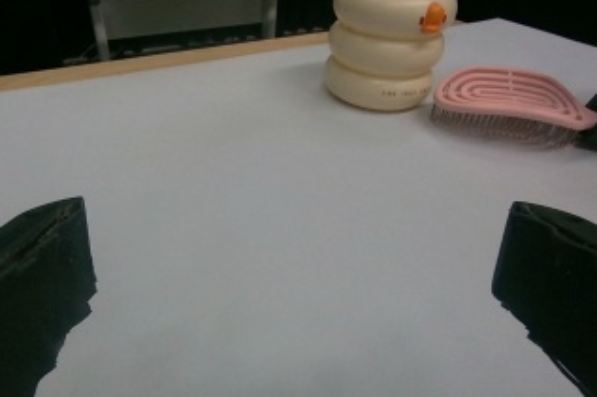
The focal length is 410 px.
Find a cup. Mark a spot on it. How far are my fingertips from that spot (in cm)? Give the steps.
Where the fingertips would meet: pixel (289, 226), depth ≈ 11.4 cm
Cup: pixel (394, 8), depth ≈ 31.7 cm
Ahead = object depth - fingertip depth = 31.7 - 11.4 = 20.3 cm
Right of the fingertips ≈ 10.0 cm
Down from the fingertips ≈ -15.7 cm
Total distance = √(ahead² + right² + down²) = √(20.3² + 10.0² + (-15.7)²) = 27.5 cm
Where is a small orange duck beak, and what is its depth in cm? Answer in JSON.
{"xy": [432, 21], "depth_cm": 31.8}
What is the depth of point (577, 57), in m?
0.514
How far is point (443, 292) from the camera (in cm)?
21.4
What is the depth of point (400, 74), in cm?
34.8
